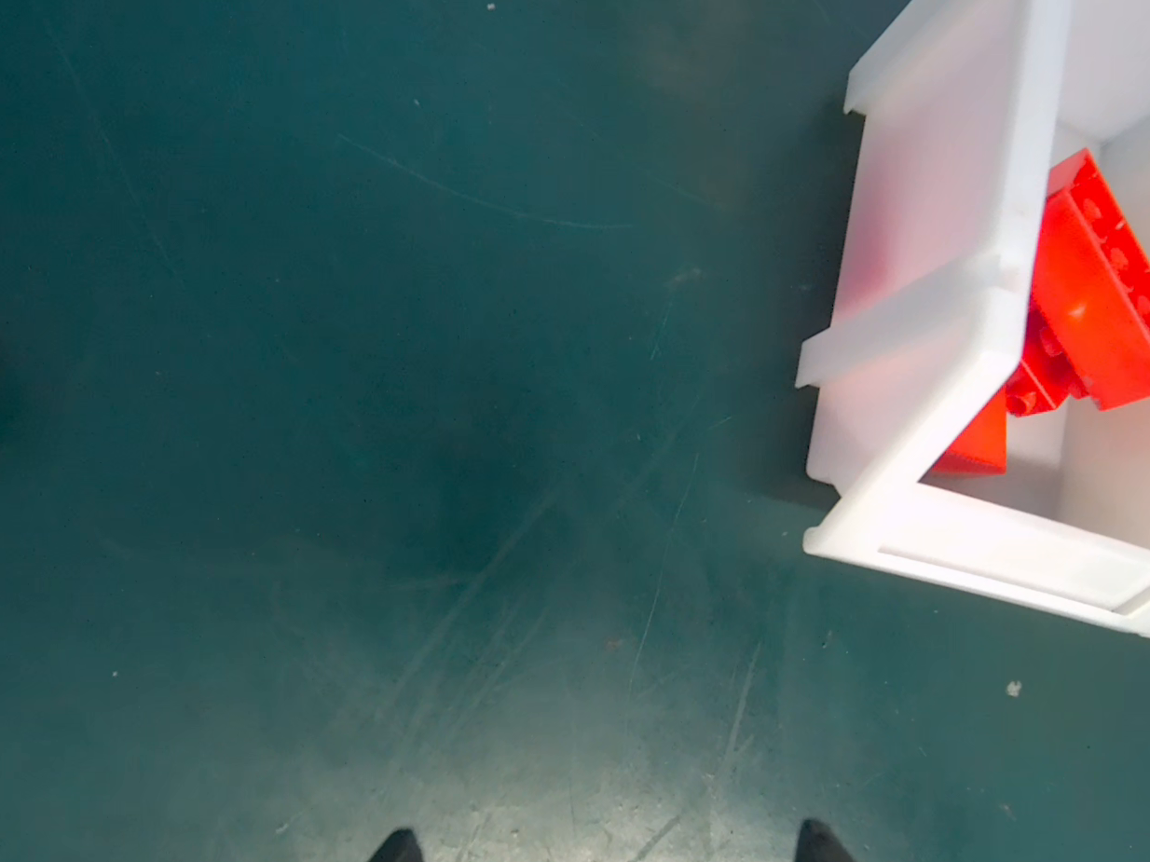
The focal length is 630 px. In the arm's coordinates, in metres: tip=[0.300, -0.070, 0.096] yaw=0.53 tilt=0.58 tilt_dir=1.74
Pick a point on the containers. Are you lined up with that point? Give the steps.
Containers: pixel (934, 196)
Where the gripper would land: (528, 703)
Offset right in the image ≈ 0.094 m
Offset up in the image ≈ 0.123 m
Image right, in the arm's axes = (cos(yaw), sin(yaw)) = (cos(0.53), sin(0.53)) = (0.863, 0.506)
Image up, in the arm's axes = (-sin(yaw), cos(yaw)) = (-0.506, 0.863)
Move = offset right · image right + offset up · image up = 0.094 · (0.863, 0.506) + 0.123 · (-0.506, 0.863) = (0.019, 0.154) m
Target = tip + move = (0.300, -0.070) + (0.019, 0.154) = (0.319, 0.084) m
Length of the move = √(0.019² + 0.154²) = 0.155 m
Lined up (within 0.02 m)? 0.155 ≥ 0.02, so no
